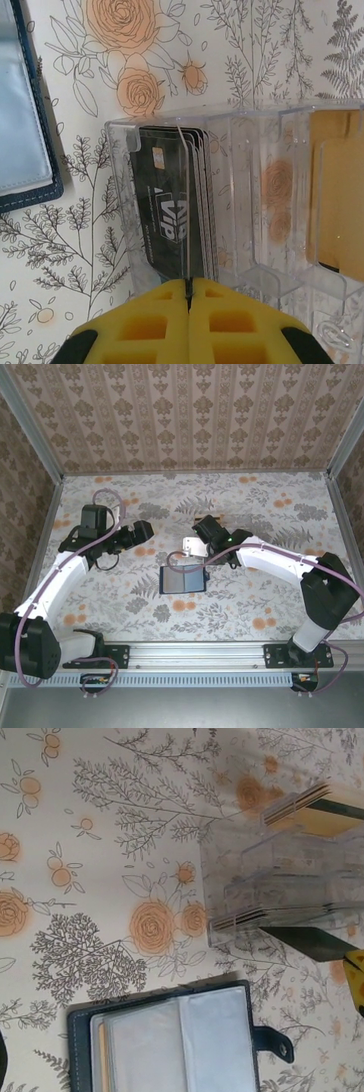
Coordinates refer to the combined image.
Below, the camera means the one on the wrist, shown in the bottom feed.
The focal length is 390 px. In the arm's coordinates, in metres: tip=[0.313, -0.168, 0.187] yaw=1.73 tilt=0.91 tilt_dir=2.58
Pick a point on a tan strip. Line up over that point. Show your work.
Tan strip: at (105, 1079)
Spot straight below the gripper: (0, 1000)
Offset right in the picture ~ 0.064 m
Offset up in the picture ~ -0.052 m
Picture right, in the arm's axes = (cos(yaw), sin(yaw)) = (cos(1.73), sin(1.73)) = (-0.159, 0.987)
Picture up, in the arm's axes = (-sin(yaw), cos(yaw)) = (-0.987, -0.159)
Move = offset right * picture right + offset up * picture up = 0.064 * (-0.159, 0.987) + (-0.052) * (-0.987, -0.159) = (0.041, 0.071) m
Target = tip + move = (0.313, -0.168) + (0.041, 0.071) = (0.354, -0.097) m
Distance to move = sqrt(0.041**2 + 0.071**2) = 0.082 m
Lined up before moving (within 0.02 m)? 0.082 >= 0.02, so no
